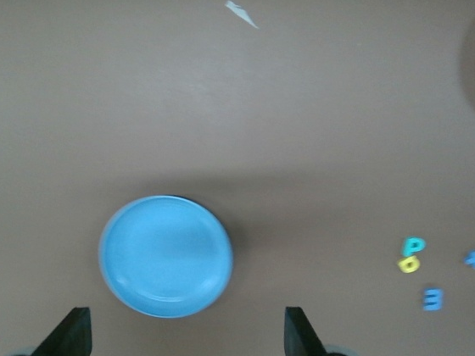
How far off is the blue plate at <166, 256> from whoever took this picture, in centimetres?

51.4

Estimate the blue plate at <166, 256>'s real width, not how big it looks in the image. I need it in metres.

0.200

